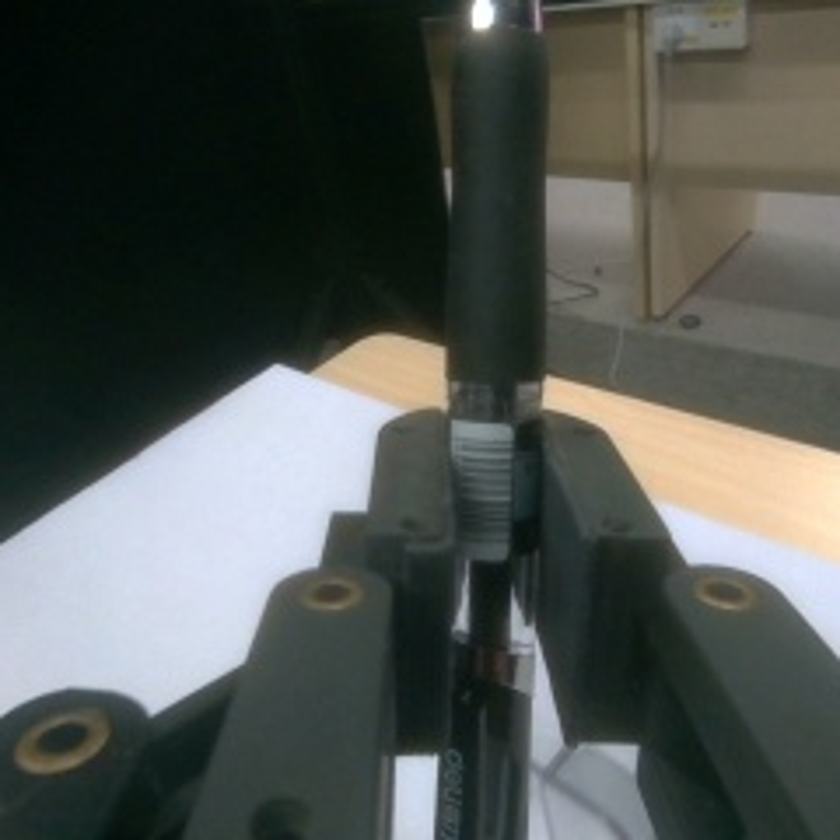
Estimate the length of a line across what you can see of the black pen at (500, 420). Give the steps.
Real span ≈ 1.2 cm
Edges: (448, 419), (539, 421)
Span in pixels = sqrt((539 - 448)^2 + (421 - 419)^2) = 91 px
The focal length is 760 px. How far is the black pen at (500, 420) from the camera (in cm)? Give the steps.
Depth = focal length * real span / span in pixels = 760 * 1.2 / 91 = 10.0 cm
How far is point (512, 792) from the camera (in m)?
0.096
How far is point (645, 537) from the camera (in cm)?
7.3
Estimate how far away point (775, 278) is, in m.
1.881
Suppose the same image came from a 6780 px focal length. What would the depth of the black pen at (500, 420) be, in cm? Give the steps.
Depth = focal length * real span / span in pixels = 6780 * 1.2 / 91 = 89.4 cm
